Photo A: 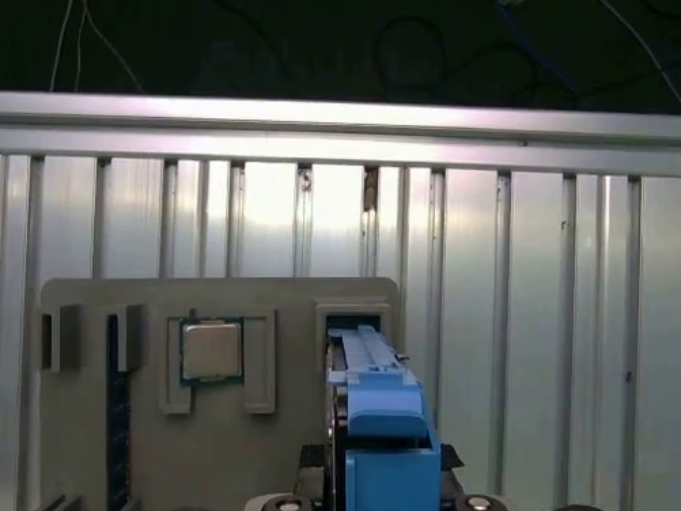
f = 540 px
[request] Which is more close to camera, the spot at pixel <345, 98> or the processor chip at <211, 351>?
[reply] The processor chip at <211, 351>.
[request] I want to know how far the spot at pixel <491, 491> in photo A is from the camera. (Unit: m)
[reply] 0.32 meters.
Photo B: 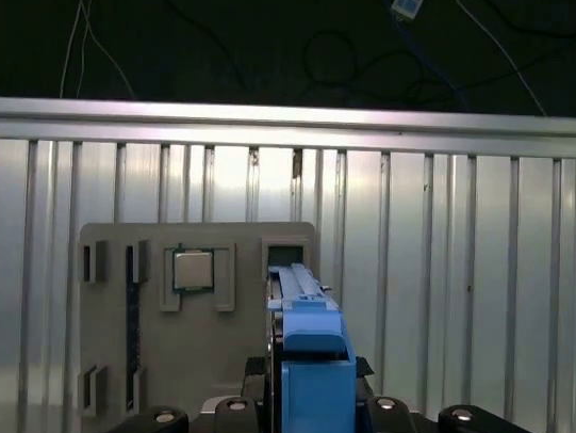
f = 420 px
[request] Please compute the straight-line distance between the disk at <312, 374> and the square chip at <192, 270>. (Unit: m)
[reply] 0.26 meters.
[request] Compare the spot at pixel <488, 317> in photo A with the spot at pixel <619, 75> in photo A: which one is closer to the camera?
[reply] The spot at pixel <488, 317> in photo A.
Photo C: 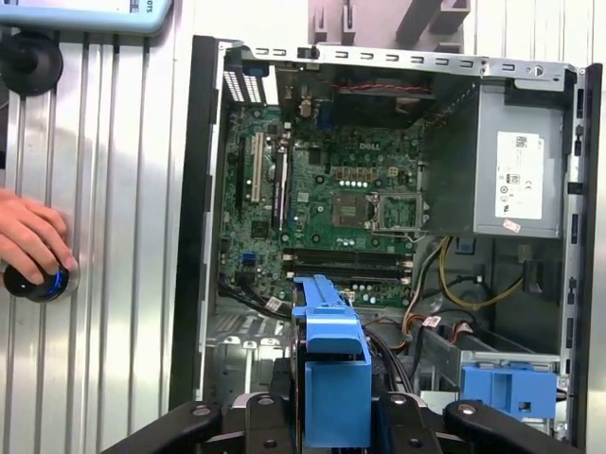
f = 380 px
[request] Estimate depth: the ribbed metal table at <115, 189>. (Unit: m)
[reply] 0.49 meters.
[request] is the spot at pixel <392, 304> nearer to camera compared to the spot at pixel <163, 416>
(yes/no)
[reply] No.
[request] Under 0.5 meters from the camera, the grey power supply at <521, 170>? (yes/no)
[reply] Yes.
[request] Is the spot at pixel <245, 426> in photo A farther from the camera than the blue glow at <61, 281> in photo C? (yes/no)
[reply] No.
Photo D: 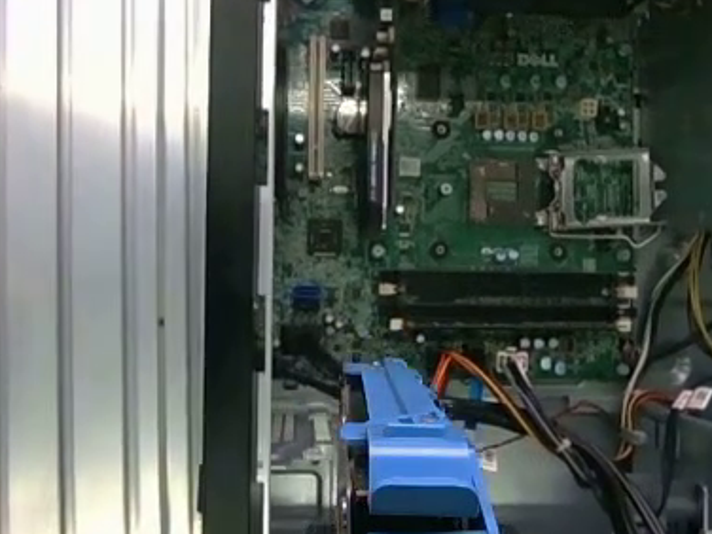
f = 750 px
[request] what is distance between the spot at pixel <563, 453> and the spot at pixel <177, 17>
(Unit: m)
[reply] 0.35 meters.
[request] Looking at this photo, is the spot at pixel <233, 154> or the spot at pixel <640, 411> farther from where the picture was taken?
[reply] The spot at pixel <640, 411>.
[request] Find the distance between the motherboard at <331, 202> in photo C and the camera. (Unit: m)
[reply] 0.47 meters.
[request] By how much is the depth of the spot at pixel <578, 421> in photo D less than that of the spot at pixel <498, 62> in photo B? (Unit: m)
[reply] 0.79 meters.
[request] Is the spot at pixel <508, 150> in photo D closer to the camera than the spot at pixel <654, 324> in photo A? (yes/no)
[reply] No.
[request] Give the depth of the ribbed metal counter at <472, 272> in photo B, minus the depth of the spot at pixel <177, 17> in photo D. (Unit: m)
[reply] -0.08 meters.
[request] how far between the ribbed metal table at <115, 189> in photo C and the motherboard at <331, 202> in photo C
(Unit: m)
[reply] 0.28 meters.
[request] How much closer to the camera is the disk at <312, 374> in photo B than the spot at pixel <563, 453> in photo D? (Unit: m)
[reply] 0.29 meters.
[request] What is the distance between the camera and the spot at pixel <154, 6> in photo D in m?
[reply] 0.48 meters.
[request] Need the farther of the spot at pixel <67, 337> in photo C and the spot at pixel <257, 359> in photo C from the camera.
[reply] The spot at pixel <67, 337> in photo C.
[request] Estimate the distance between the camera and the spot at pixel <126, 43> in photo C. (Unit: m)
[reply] 0.50 meters.
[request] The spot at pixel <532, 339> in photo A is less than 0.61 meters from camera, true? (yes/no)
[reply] Yes.
